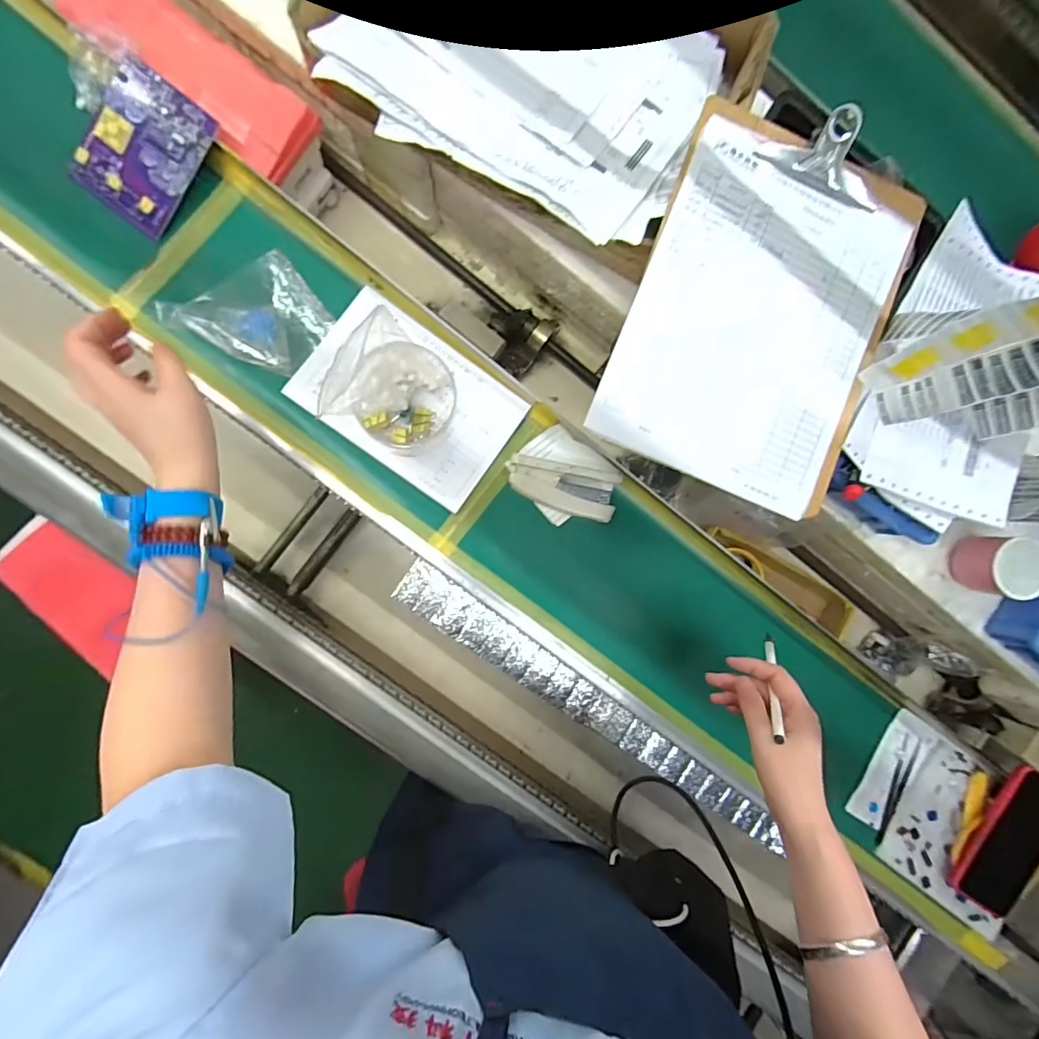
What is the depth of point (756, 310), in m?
0.401
